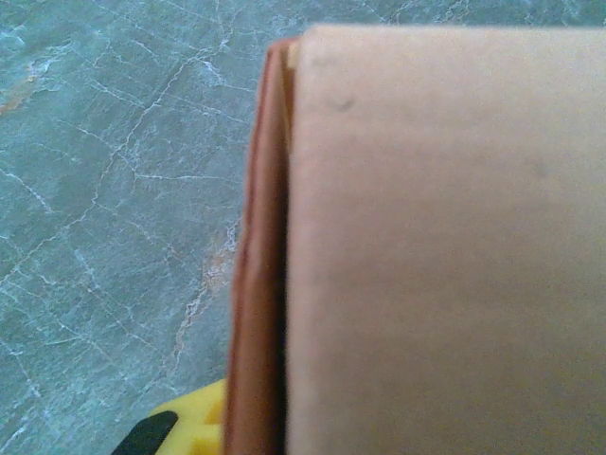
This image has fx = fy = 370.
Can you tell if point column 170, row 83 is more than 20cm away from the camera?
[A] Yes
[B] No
B

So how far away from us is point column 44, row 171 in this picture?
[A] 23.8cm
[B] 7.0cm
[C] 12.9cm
C

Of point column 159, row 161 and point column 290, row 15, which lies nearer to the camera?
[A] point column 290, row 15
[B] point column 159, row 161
B

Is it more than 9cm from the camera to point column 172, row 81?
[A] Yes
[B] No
A

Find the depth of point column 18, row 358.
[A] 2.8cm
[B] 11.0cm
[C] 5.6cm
B

